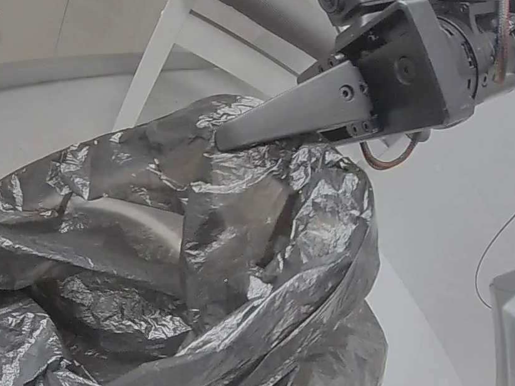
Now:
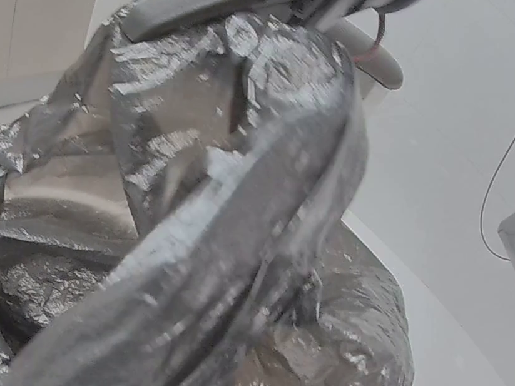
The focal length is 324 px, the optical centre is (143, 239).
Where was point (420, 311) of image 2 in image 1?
[411, 335]
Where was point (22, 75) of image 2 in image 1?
[70, 56]
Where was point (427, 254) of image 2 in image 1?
[429, 281]
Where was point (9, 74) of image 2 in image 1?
[58, 54]
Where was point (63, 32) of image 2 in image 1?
[115, 18]
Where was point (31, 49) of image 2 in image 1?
[82, 32]
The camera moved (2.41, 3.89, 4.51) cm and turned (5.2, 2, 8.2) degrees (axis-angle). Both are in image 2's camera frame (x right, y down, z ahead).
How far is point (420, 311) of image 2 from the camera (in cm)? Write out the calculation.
Match in image 1: (411, 335)
Lens distortion: too large to triangulate
Depth ≈ 81.0 cm
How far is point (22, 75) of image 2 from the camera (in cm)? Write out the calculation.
Match in image 1: (70, 56)
Lens distortion: too large to triangulate
Depth ≈ 63.5 cm
